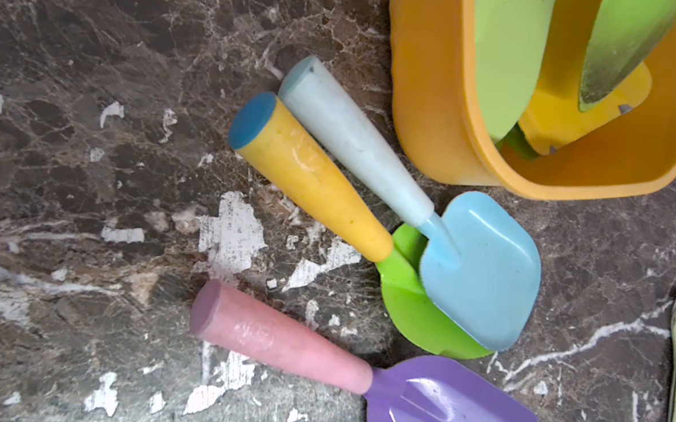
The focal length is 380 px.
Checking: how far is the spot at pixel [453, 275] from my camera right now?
The range from the camera to the spot at pixel [453, 275] is 23.7cm.

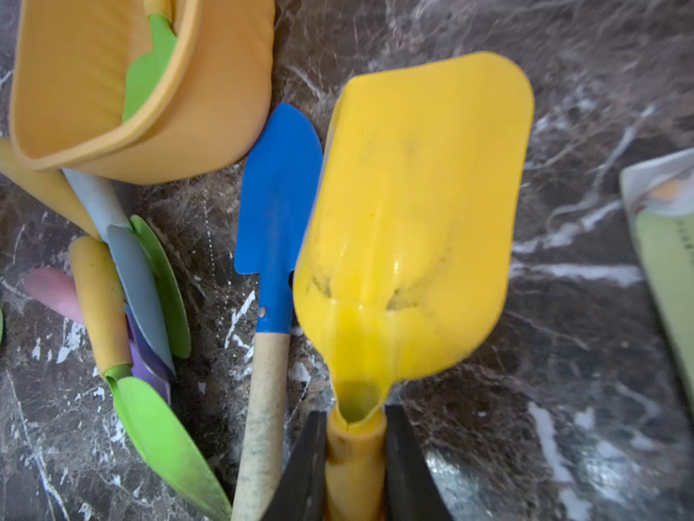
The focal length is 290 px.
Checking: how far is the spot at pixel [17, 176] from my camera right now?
The range from the camera to the spot at pixel [17, 176] is 20.6cm.

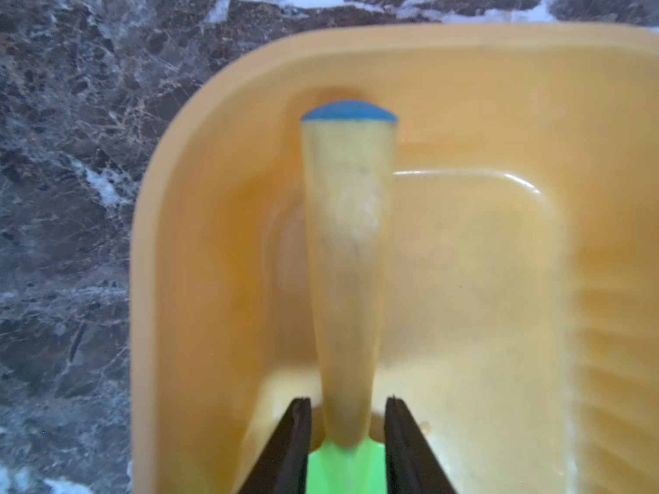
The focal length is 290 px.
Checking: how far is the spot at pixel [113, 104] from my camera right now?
The range from the camera to the spot at pixel [113, 104] is 14.1cm.

